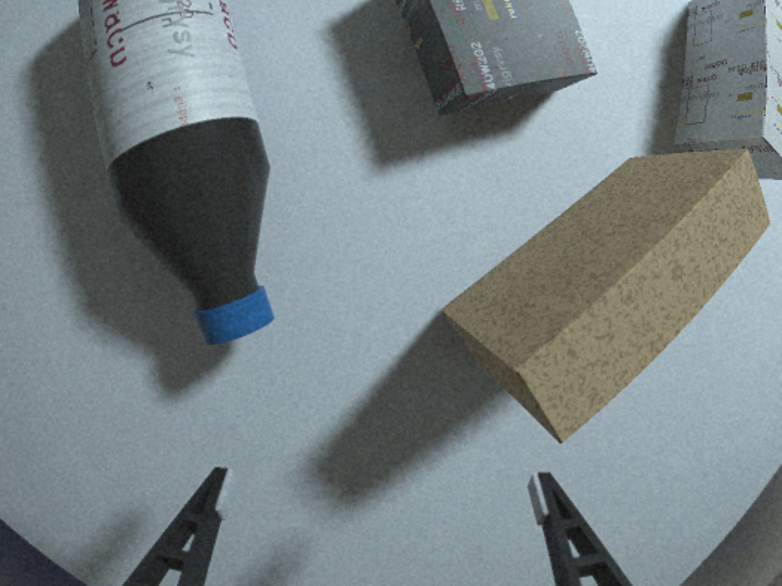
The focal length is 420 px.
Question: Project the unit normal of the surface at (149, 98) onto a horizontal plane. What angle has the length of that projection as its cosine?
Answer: 88°

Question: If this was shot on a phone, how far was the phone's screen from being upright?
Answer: 75°

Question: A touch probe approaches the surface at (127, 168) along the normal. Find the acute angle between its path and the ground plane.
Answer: 64°

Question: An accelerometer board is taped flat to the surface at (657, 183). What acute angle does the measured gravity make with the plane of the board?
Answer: 0°

